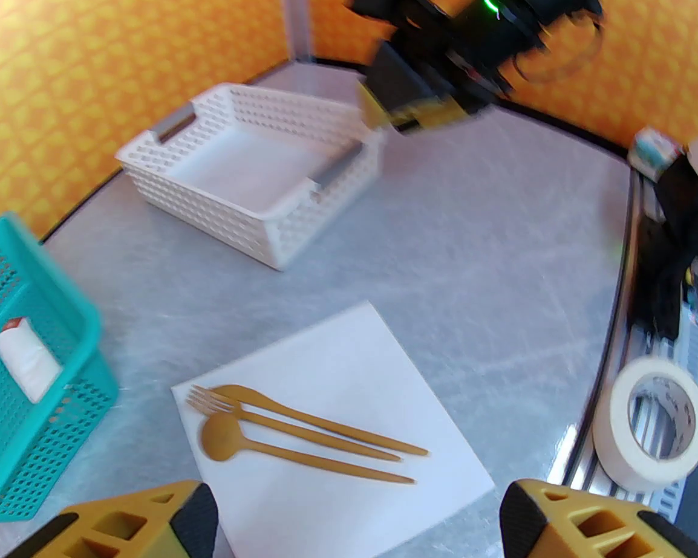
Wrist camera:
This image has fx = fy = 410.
(1) From this vantage point, how far off is the napkin @ x=346, y=361?
Solution: roughly 33.9 centimetres
(2) What's the spatial distance between the napkin @ x=346, y=361 and the spot at x=616, y=77?
Solution: roughly 61.9 centimetres
(3) Quick one: depth of the fork @ x=236, y=410?
Solution: roughly 31.4 centimetres
(4) what is distance between the spot at x=272, y=31 and the fork @ x=236, y=410
Solution: roughly 76.4 centimetres
(5) How far does the camera sit from the spot at x=272, y=31?
Solution: roughly 72.9 centimetres
(6) Depth estimate for the spot at x=583, y=167, please.
Solution: roughly 49.3 centimetres
(7) Looking at this photo, what's the depth of the spot at x=319, y=146?
Solution: roughly 53.0 centimetres
